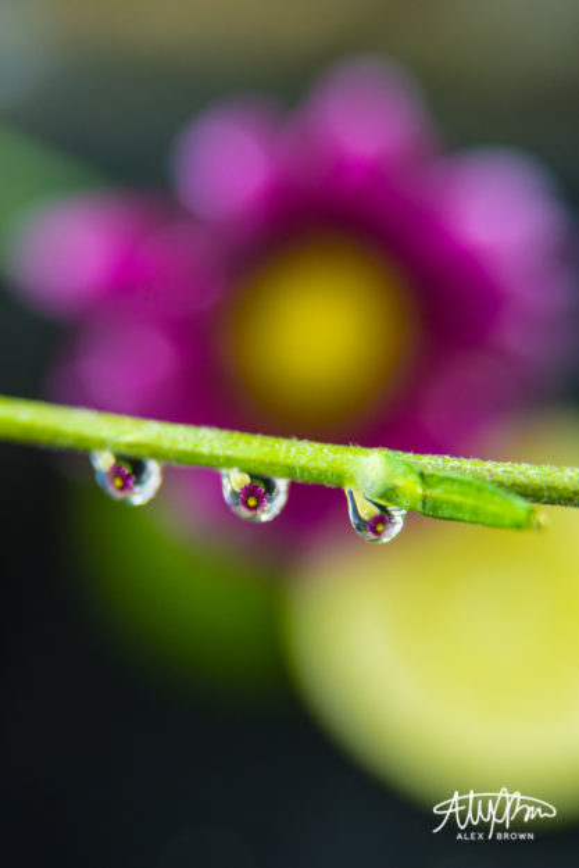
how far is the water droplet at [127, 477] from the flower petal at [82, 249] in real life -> 1.6 inches.
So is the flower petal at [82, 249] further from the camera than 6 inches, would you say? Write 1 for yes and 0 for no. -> 0
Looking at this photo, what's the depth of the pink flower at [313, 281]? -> 4.4 inches.
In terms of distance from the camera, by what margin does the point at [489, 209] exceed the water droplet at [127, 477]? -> 1.5 inches.
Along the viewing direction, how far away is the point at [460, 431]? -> 4.3 inches.
